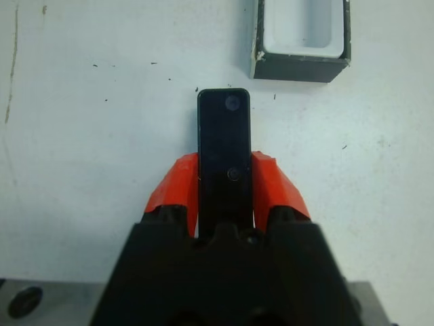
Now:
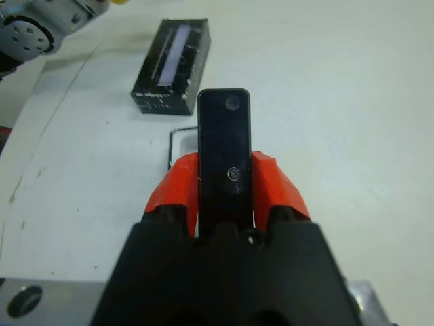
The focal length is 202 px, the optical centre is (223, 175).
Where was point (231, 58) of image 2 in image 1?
out of view
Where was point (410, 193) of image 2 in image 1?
out of view
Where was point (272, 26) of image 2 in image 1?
out of view
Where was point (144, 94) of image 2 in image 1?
out of view
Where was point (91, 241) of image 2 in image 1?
[143, 35]
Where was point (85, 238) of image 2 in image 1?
[134, 30]
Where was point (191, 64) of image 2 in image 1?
out of view
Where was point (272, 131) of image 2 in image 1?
out of view
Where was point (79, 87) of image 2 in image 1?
out of view
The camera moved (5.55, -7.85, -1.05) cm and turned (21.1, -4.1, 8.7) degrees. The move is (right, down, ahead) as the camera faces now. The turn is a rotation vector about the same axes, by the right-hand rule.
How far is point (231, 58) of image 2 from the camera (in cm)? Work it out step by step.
In image 1: out of view, so can't triangulate
Depth by eye ≈ 22.6 cm
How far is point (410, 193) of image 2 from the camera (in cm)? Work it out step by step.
In image 1: out of view, so can't triangulate
Depth by eye ≈ 15.0 cm
